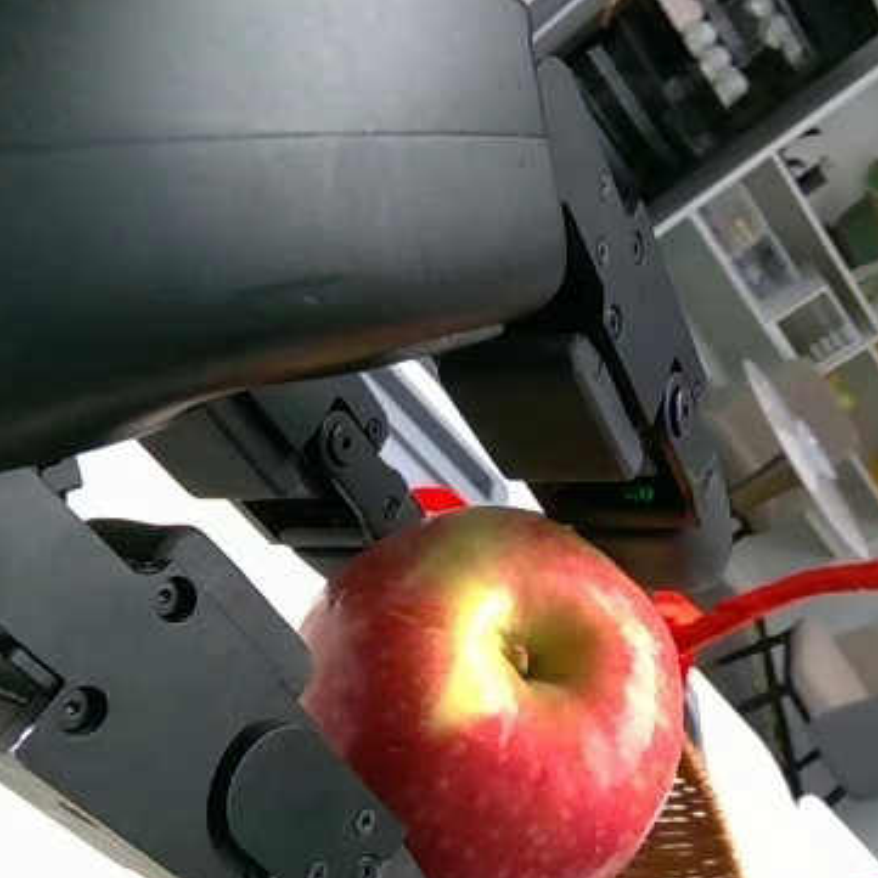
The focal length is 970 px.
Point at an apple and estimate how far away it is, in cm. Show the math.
Pixel: (497, 684)
Endpoints: (397, 535), (621, 865)
Size in the image = √((621 − 397)² + (865 − 535)²) = 399 px
Physical size ≈ 6.0 cm
Distance from the camera = focal length × physical size ÷ size in the image = 970 × 6.0 ÷ 399 = 14.6 cm
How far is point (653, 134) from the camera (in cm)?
357.9
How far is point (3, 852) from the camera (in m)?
0.241
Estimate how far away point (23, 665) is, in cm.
8.1
